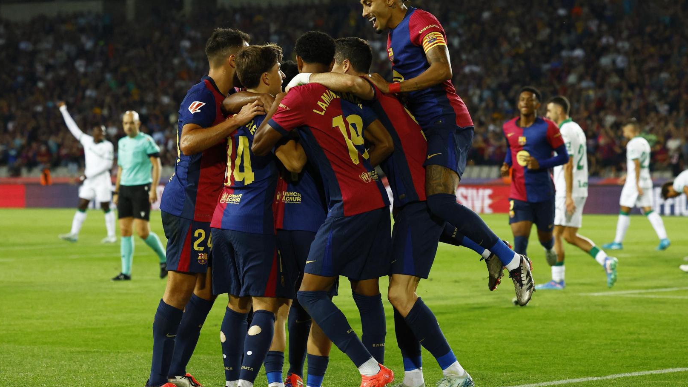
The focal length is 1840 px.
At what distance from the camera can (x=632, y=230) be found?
43.3m

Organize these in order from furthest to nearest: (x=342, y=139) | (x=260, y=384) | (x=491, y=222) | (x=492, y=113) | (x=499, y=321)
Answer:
(x=492, y=113) → (x=491, y=222) → (x=499, y=321) → (x=260, y=384) → (x=342, y=139)

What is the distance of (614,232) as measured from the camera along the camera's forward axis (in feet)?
137

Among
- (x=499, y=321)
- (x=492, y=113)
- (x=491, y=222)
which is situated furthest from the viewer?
(x=492, y=113)

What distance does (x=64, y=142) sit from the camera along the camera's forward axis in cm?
7229

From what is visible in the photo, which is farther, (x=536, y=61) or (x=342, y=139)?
(x=536, y=61)

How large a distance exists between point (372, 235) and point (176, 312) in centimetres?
148

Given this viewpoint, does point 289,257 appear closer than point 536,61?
Yes

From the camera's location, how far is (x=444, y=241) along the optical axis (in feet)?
42.1

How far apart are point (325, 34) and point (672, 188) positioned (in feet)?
56.7

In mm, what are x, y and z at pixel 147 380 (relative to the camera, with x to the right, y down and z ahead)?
(-1309, 1242, 12234)

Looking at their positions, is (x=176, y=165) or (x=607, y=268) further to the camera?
(x=607, y=268)

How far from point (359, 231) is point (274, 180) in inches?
29.3

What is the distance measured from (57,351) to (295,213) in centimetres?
433

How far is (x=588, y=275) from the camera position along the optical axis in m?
26.1

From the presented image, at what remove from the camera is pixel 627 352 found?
14.5 meters

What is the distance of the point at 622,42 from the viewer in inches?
2518

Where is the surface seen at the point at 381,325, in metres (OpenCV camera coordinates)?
(0.22, 0.78, 10.94)

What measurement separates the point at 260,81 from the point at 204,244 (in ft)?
3.65

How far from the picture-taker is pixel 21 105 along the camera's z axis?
78340 mm

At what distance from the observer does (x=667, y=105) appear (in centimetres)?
5827

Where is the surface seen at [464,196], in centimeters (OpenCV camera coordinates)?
(365, 9, 5573)

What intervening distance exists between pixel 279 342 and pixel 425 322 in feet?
3.06
